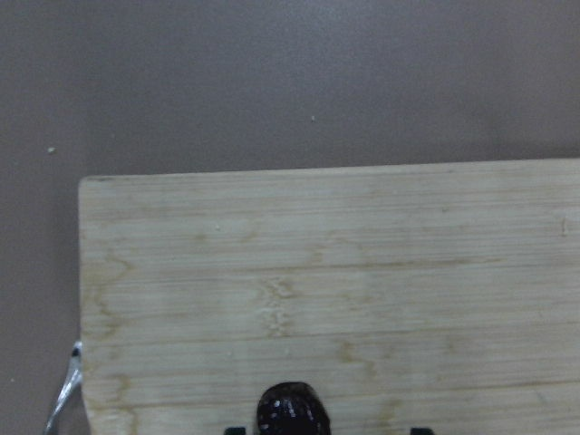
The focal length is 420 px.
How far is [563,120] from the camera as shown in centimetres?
18.5

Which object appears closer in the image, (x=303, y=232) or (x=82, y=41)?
(x=303, y=232)

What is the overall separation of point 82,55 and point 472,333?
197 mm

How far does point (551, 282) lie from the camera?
0.163 metres

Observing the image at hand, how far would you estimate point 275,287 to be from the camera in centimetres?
15.9

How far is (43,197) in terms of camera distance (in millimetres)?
175

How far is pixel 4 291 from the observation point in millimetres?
171

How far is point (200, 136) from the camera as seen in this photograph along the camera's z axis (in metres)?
0.179

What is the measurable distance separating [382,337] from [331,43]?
0.126 m

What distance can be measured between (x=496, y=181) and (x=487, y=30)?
74 mm

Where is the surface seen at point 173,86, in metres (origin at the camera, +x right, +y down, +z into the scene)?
(-0.051, -0.056, 0.181)

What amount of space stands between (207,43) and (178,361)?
0.435ft

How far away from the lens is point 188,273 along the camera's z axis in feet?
0.519

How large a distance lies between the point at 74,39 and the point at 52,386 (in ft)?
0.479

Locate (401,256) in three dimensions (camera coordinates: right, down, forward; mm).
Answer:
(42, 15, 162)

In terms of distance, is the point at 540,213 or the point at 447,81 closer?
the point at 540,213

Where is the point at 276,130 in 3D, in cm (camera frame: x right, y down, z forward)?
(-0.6, -3.7, 18.1)

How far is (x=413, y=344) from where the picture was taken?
6.26 inches

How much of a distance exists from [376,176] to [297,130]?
4.1 centimetres

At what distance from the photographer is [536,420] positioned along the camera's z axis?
6.22 inches
